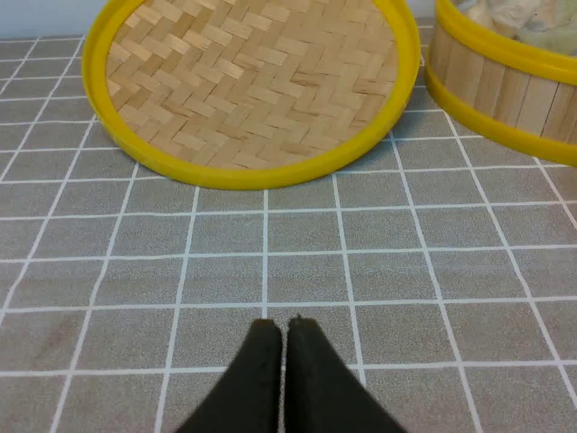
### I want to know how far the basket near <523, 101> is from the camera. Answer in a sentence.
The camera sees the basket near <523, 101> at a depth of 37.6 centimeters.

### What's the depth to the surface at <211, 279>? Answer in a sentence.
The camera is separated from the surface at <211, 279> by 30.9 centimeters.

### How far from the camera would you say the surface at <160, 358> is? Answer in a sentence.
Relative to the camera, the surface at <160, 358> sits at a depth of 27.0 centimeters.

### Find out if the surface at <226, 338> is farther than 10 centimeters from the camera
Yep.

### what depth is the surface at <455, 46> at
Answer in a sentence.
The picture puts the surface at <455, 46> at a depth of 40.7 centimeters.

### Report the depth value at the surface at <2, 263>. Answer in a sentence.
From the viewpoint of this photo, the surface at <2, 263> is 32.0 centimeters away.

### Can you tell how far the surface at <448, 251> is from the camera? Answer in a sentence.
The z-distance from the camera to the surface at <448, 251> is 32.3 centimeters.

